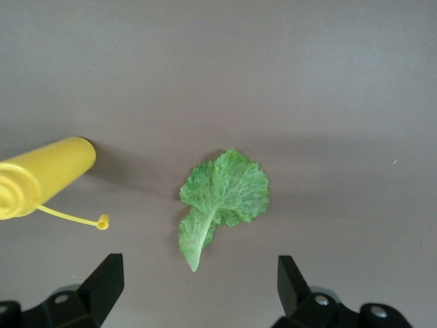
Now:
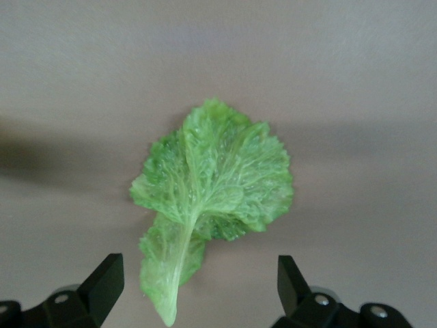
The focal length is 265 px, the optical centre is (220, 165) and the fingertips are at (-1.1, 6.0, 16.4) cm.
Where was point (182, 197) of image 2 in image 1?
[207, 199]
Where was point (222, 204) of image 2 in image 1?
[230, 205]
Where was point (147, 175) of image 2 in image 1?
[187, 185]
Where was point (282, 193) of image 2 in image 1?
[263, 201]
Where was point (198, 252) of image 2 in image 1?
[211, 232]
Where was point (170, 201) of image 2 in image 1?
[201, 201]
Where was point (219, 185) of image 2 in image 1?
[229, 194]
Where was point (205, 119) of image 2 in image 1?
[226, 159]
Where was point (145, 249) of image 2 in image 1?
[183, 227]
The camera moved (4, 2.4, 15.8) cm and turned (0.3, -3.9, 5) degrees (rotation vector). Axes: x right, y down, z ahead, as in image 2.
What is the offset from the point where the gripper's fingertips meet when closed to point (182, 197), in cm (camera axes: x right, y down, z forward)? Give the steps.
Same point in image 1: (207, 199)
Lens distortion: small
With the camera's turn undone = (207, 199) rotated by (-0.3, 3.9, -5) degrees = (228, 201)
Parallax in x = 228 − 182 = 46 px
Pixels from centre = 228 − 220 = 8 px
Depth = (focal length × move right − pixels from centre × move ahead) ÷ parallax = (265 × 4 − 8 × 15.8) ÷ 46 = (1060 − 126.4) ÷ 46 = 933.6 ÷ 46 = 20.3 cm
Right of the camera = (x − centre x) × depth ÷ focal length = (182 − 220) × 20.3 ÷ 265 = -2.9 cm
Down from the camera = (y − centre y) × depth ÷ focal length = (197 − 165) × 20.3 ÷ 265 = 2.5 cm
Offset = (right, down, depth) − fingertips = (-2.9, 2.5, 20.3) − (-1.1, 6.0, 16.4) = (-1.8, -3.5, 3.9) cm
Between the fingers? no
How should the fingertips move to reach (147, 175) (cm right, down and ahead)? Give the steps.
Same point in image 1: (187, 185)
Lens distortion: small
With the camera's turn undone = (187, 185) rotated by (-0.3, 3.9, -5) degrees = (207, 188)
Parallax in x = 207 − 147 = 60 px
Pixels from centre = 207 − 220 = -13 px
Depth = (focal length × move right − pixels from centre × move ahead) ÷ parallax = (265 × 4 − (-13) × 15.8) ÷ 60 = (1060 − (-205.4)) ÷ 60 = 1265.4 ÷ 60 = 21.1 cm
Right of the camera = (x − centre x) × depth ÷ focal length = (147 − 220) × 21.1 ÷ 265 = -5.8 cm
Down from the camera = (y − centre y) × depth ÷ focal length = (175 − 165) × 21.1 ÷ 265 = 0.8 cm
Offset = (right, down, depth) − fingertips = (-5.8, 0.8, 21.1) − (-1.1, 6.0, 16.4) = (-4.7, -5.2, 4.7) cm
Between the fingers? no
